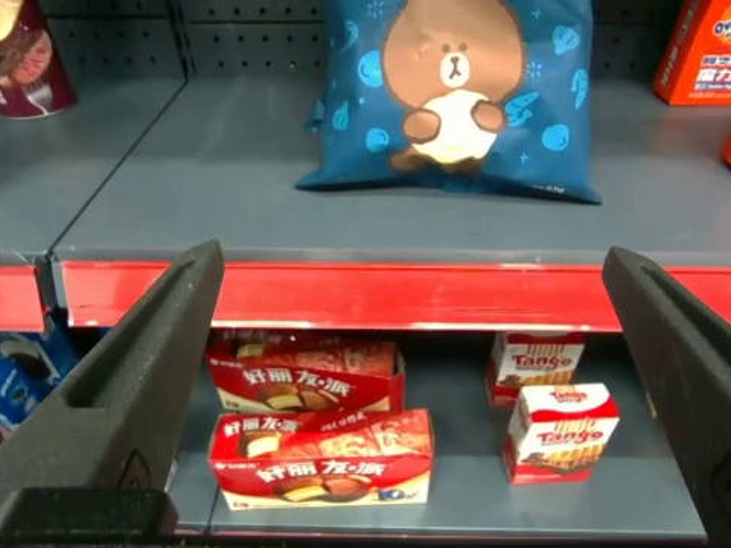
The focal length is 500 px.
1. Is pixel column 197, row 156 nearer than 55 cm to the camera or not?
yes
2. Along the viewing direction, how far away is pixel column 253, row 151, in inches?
The depth is 15.7 in.
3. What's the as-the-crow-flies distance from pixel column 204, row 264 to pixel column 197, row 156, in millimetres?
Somewhere around 313 mm.
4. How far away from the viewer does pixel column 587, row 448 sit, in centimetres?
I'd say 56.5 cm.
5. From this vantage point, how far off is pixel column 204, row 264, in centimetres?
About 11.2 cm from the camera.
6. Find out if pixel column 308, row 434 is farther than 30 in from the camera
no
